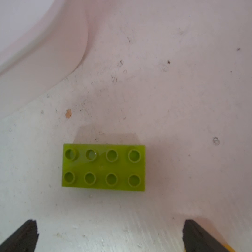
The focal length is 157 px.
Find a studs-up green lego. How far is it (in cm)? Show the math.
Position in the image: (103, 168)
Edge pixels: (62, 165), (145, 168)
Size in the image = sqrt((145 - 62)^2 + (168 - 165)^2) = 83 px
True size ≈ 6.3 cm
Distance = focal length * true size / size in the image = 157 * 6.3 / 83 = 11.9 cm
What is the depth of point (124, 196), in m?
0.132
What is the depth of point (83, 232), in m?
0.135
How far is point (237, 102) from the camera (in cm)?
12.5
